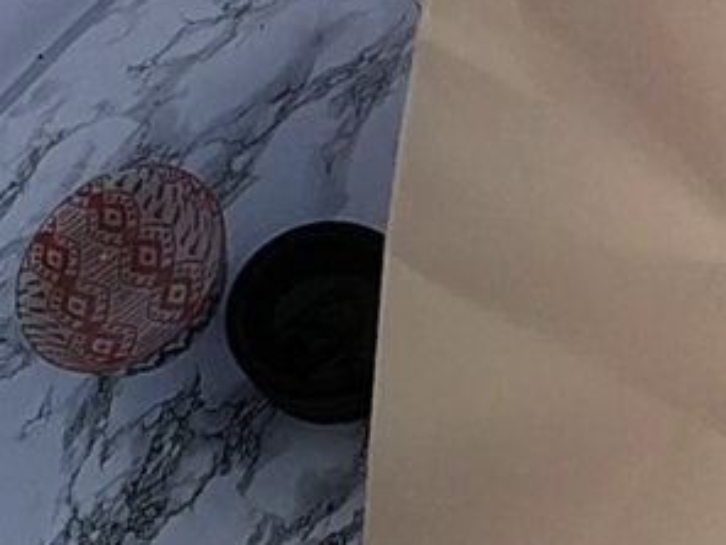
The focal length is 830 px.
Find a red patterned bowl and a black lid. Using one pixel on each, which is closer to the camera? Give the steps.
Red patterned bowl: at (126, 263), depth ≈ 43.6 cm
Black lid: at (305, 295), depth ≈ 39.0 cm
Compare the depths: 39.0 < 43.6
Answer: black lid
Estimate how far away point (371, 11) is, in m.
0.503
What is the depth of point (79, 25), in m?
0.548
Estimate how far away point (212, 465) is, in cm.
39.7
